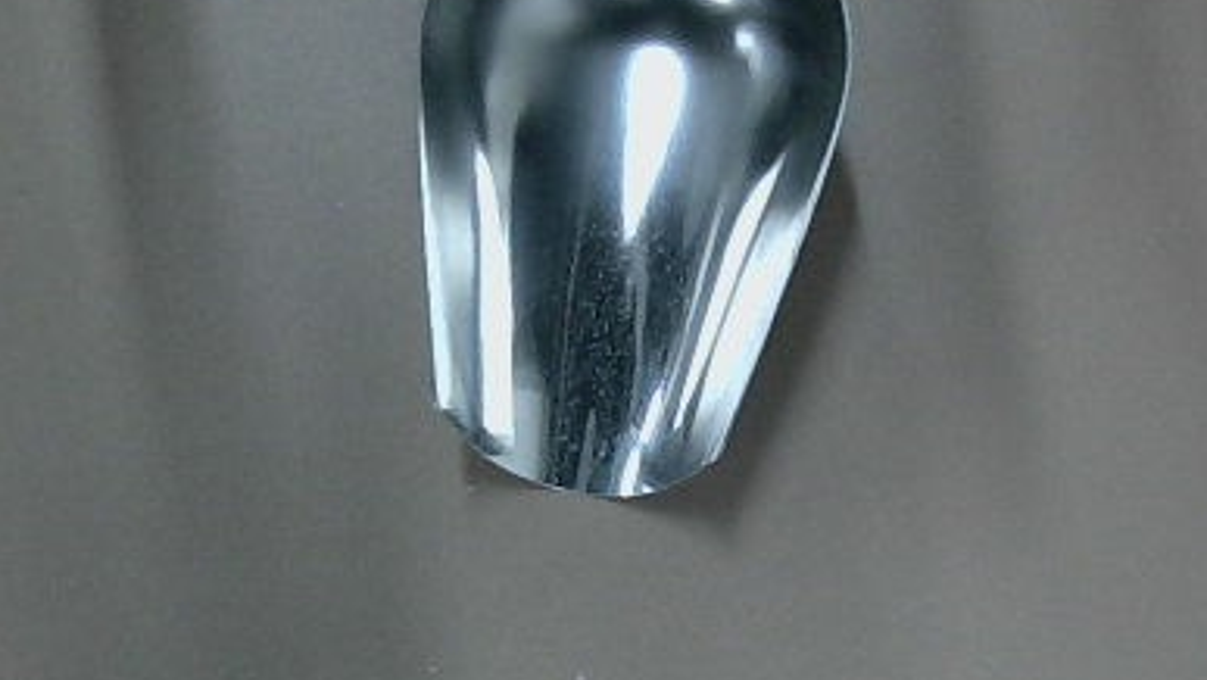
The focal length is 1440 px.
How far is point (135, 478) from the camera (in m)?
0.351
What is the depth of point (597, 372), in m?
0.340
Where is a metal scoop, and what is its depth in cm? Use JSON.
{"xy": [634, 20], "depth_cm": 32.7}
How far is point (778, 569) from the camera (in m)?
0.357
